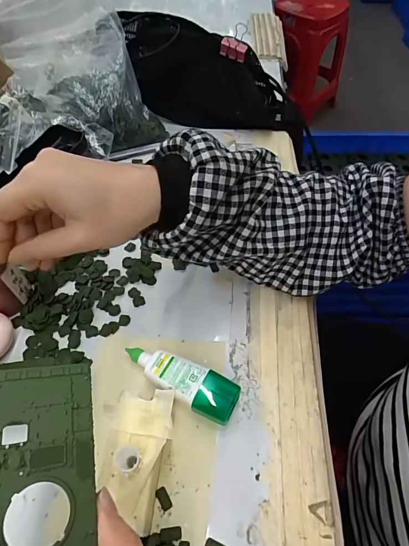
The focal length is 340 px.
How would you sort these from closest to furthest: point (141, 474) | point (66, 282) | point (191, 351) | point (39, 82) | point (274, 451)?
point (141, 474) → point (274, 451) → point (191, 351) → point (66, 282) → point (39, 82)

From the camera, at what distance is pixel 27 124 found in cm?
43.8

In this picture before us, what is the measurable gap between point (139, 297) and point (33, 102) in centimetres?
30.5

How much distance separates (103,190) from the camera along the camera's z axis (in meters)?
0.219

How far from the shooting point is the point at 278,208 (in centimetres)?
28.7

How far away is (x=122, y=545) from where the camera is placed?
0.151 meters

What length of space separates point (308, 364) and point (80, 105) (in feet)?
1.269

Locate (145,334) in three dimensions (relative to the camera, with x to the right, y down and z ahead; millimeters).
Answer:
(-54, 56, 312)

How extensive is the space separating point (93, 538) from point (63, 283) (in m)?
0.236

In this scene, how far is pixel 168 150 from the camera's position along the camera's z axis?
26.2 cm

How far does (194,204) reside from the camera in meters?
0.232

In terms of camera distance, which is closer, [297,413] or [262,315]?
[297,413]

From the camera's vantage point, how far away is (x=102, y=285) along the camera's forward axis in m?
0.337

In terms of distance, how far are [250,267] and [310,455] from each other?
155 millimetres

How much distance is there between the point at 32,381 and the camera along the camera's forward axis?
0.172 m

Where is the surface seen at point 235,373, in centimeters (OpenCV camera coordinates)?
(2.7, 8.5, 29.2)

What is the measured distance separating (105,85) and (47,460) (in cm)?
40.8

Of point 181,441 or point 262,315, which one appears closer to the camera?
point 181,441

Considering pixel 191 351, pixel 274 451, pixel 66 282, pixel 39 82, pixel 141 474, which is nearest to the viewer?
pixel 141 474

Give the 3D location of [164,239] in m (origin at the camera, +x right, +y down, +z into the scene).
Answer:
(-0.029, -0.025, 0.254)

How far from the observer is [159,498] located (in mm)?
240

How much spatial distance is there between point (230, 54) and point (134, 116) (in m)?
0.146
